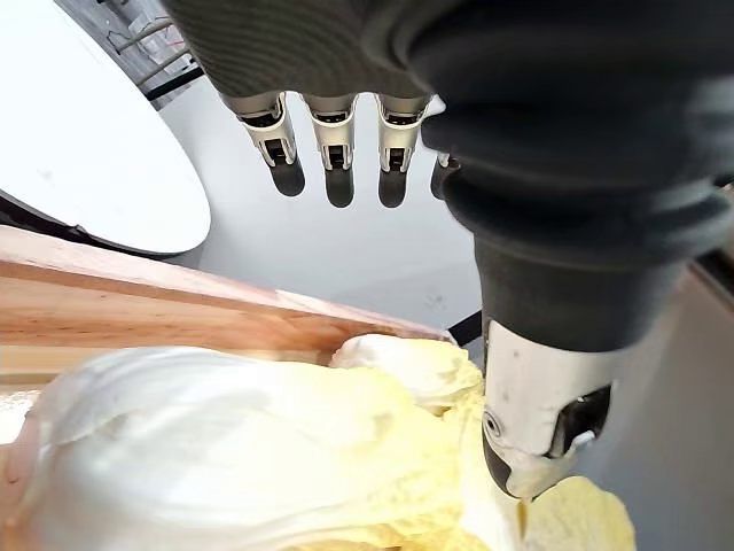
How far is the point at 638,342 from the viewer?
0.233ft

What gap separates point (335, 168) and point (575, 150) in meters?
0.15

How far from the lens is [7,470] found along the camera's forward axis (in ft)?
0.30

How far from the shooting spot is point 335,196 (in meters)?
0.20

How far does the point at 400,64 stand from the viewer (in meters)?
0.06

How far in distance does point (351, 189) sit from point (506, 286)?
146mm

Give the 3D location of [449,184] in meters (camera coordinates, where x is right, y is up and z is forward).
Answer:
(0.016, 0.022, 0.075)

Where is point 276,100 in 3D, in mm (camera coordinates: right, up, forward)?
(-35, 65, 122)

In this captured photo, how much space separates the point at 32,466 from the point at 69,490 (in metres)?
0.02

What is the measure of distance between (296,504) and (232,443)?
0.03 m

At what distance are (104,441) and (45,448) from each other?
1.5 centimetres

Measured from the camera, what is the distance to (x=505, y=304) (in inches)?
2.97

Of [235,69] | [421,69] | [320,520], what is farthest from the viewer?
[320,520]

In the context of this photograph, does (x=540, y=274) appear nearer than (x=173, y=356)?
Yes

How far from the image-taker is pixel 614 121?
4.8cm

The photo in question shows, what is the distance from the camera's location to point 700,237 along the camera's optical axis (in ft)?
0.19

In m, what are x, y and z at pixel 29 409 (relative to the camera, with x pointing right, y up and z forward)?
(-0.113, -0.040, 0.112)

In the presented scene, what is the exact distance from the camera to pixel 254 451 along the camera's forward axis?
112 millimetres

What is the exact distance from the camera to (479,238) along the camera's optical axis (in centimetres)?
7.0

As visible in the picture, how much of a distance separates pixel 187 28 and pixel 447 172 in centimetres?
9.2

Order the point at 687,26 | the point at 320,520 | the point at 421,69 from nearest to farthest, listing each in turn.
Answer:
1. the point at 687,26
2. the point at 421,69
3. the point at 320,520

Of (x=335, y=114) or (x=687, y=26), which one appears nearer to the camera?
(x=687, y=26)

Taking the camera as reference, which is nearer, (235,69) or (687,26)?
(687,26)
